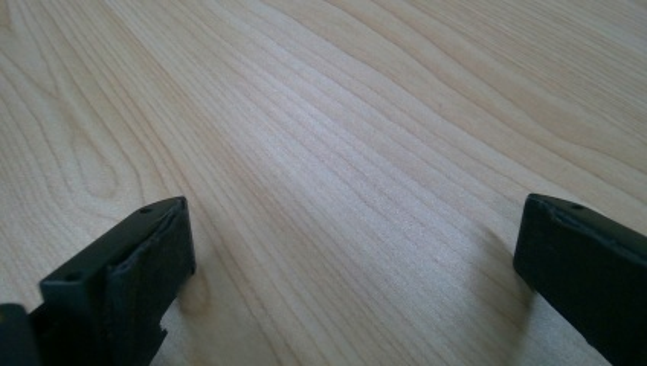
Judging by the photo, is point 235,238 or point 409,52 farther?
point 409,52

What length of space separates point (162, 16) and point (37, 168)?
81mm

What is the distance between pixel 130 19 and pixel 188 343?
0.453ft

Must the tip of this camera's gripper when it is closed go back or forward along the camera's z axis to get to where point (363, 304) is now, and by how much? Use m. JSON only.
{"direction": "back", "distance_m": 0.022}

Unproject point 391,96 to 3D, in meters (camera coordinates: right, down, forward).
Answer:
(0.026, -0.032, 0.124)

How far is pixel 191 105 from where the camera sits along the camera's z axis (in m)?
0.12

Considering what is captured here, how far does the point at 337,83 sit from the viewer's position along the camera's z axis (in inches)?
4.99

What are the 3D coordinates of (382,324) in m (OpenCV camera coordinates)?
(0.016, 0.038, 0.088)

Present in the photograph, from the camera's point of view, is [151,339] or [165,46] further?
[165,46]

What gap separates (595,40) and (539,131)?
2.36 inches

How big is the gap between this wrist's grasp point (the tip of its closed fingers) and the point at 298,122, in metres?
0.03

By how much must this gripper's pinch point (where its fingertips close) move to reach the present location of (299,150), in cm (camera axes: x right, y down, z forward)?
(-1.7, -1.8, 0.1)

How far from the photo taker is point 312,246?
0.321ft

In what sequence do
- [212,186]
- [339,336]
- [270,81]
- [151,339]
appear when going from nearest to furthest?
[151,339] < [339,336] < [212,186] < [270,81]

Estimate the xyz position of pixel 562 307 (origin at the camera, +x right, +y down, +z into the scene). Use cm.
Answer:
(5.1, 2.7, 7.0)

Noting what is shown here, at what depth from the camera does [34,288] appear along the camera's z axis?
0.09 meters

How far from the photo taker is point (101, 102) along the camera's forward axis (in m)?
0.12

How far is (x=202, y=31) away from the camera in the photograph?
5.55 inches

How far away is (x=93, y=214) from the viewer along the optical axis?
103 millimetres

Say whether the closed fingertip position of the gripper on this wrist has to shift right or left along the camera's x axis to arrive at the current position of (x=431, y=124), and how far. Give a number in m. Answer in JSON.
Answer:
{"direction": "right", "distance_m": 0.030}

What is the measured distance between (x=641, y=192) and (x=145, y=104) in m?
0.17

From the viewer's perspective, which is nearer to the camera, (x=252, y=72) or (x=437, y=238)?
(x=437, y=238)

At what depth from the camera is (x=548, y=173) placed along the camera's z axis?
4.27 inches

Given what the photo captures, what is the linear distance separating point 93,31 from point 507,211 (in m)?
0.18

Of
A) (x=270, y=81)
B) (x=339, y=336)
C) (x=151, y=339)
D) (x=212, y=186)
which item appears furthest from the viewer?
(x=270, y=81)

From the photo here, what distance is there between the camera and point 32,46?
0.451 ft

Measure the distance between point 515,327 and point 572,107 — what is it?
0.279 feet
